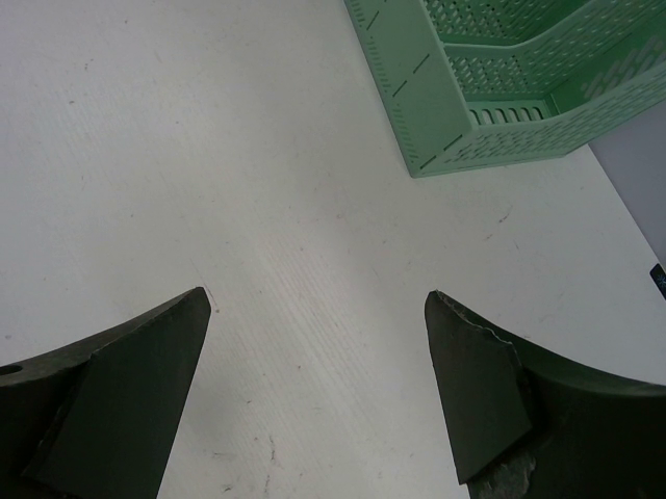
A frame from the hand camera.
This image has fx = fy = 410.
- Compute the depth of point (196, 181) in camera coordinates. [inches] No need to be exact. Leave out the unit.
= 12
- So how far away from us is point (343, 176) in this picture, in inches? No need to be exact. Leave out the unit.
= 15
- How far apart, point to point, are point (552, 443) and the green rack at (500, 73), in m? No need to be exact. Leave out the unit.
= 0.54
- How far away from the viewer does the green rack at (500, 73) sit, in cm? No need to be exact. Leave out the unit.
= 51
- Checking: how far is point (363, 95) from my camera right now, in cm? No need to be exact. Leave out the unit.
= 41
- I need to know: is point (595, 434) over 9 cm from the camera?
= no
